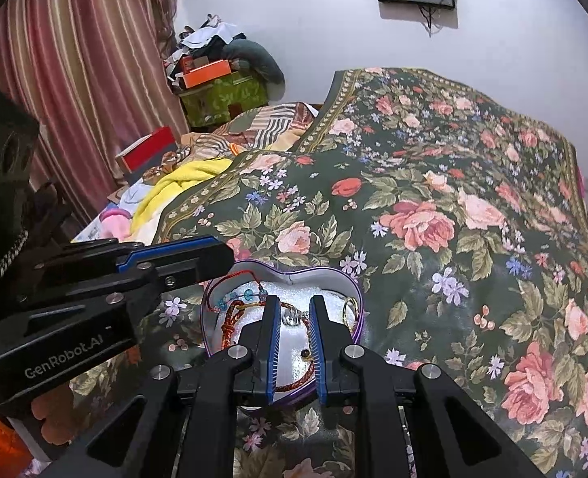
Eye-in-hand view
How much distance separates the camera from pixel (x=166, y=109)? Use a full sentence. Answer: The range from the camera to pixel (x=166, y=109) is 138.4 cm.
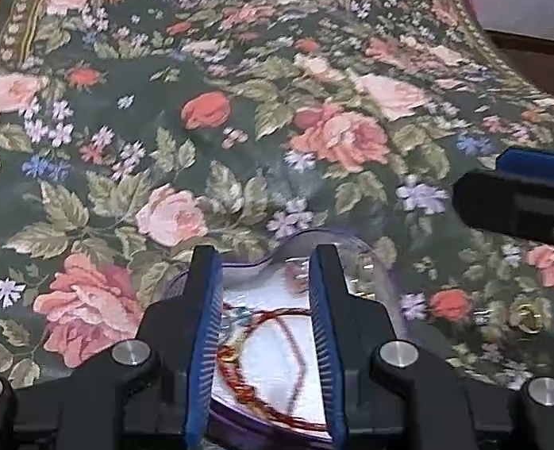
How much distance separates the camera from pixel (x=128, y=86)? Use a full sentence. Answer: The range from the camera to pixel (x=128, y=86) is 28.2 cm.
